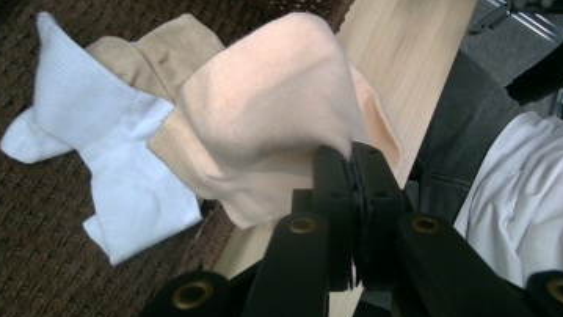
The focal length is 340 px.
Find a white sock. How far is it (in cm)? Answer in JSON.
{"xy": [98, 149], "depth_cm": 28.2}
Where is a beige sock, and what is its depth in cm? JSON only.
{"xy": [165, 51], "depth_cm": 29.9}
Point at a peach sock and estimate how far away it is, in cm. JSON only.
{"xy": [262, 109], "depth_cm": 11.0}
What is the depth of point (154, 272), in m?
0.292
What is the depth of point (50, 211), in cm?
27.9
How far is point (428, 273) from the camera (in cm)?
5.8
